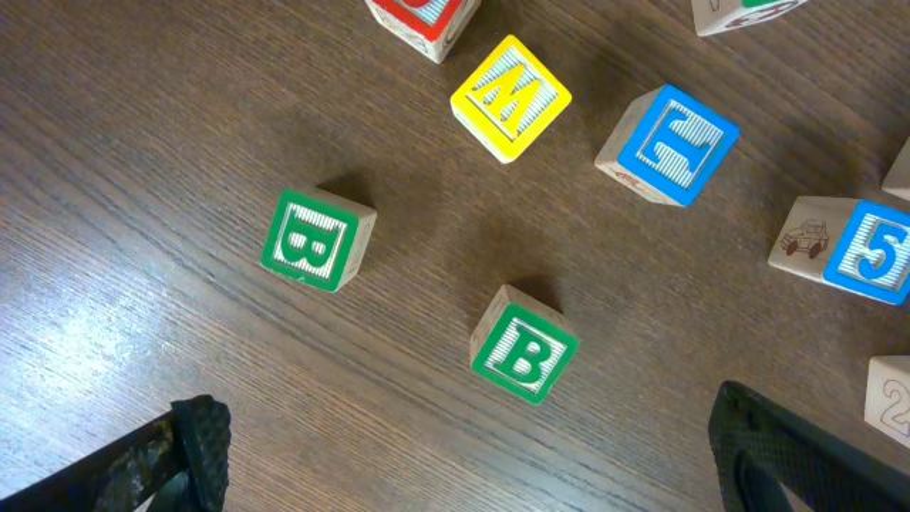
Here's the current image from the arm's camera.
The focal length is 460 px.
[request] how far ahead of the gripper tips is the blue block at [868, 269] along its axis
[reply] approximately 0.068 m
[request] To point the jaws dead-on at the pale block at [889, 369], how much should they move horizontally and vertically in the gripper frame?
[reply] right by 0.176 m / down by 0.050 m
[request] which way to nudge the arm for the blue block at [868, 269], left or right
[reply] right
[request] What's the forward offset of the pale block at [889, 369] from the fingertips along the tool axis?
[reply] approximately 0.076 m
